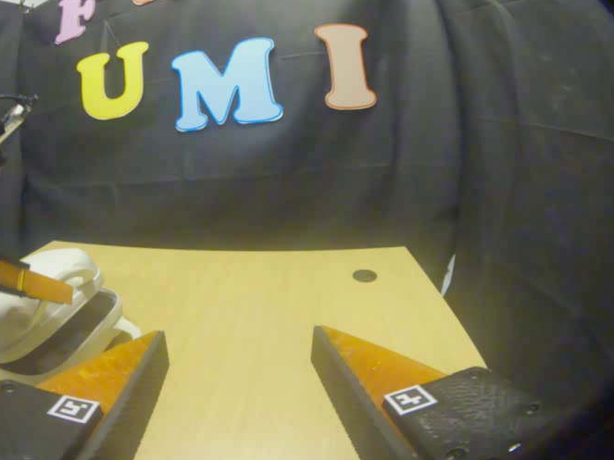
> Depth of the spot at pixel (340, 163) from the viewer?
About 82.8 cm
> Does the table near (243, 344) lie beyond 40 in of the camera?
No
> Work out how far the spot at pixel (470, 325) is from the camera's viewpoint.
About 82.0 cm
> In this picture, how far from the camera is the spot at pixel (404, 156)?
About 81.0 cm
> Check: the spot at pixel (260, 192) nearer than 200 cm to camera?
Yes
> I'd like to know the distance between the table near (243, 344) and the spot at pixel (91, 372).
About 41.5 cm
